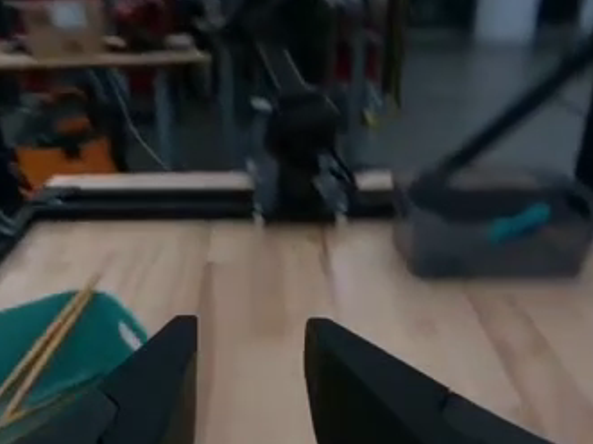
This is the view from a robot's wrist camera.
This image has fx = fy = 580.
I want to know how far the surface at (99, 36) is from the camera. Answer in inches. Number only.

106.4

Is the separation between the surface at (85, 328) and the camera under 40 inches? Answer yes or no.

Yes

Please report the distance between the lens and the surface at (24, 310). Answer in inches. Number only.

17.0

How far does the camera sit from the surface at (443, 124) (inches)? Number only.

164.1

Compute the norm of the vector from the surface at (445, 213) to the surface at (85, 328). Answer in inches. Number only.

19.4

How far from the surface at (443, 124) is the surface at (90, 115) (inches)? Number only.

95.6

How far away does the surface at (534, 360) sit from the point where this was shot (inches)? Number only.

20.8

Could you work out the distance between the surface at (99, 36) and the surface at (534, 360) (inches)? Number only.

104.6

